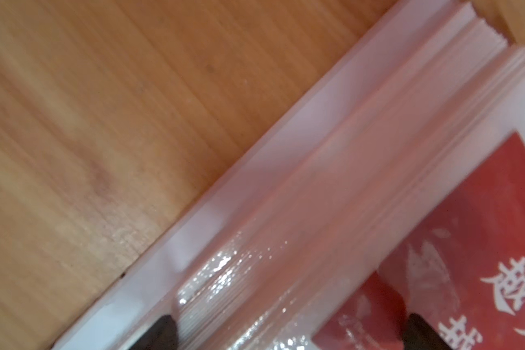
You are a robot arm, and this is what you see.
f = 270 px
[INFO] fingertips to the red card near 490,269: 7.4 centimeters
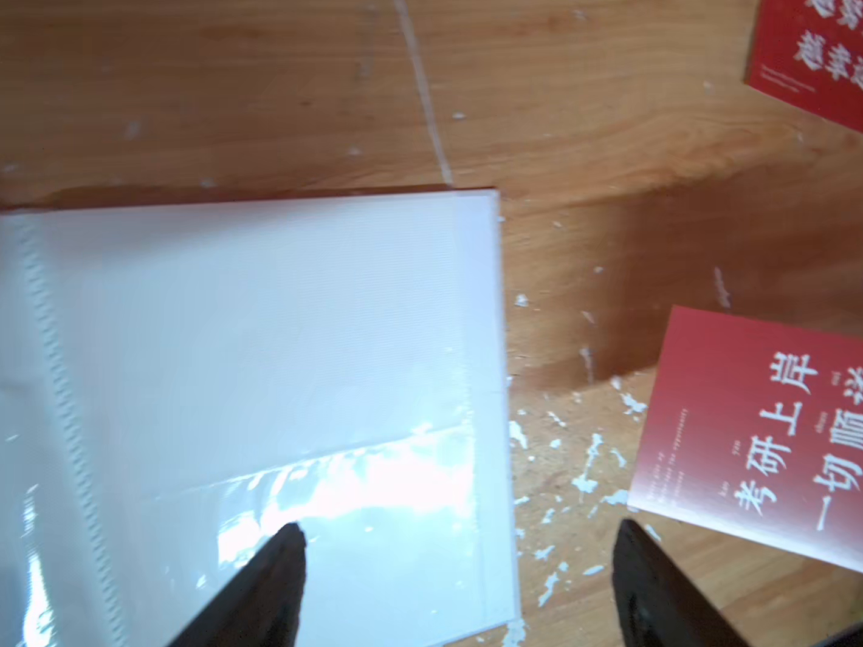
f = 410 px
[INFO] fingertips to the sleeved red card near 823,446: 18.3 centimeters
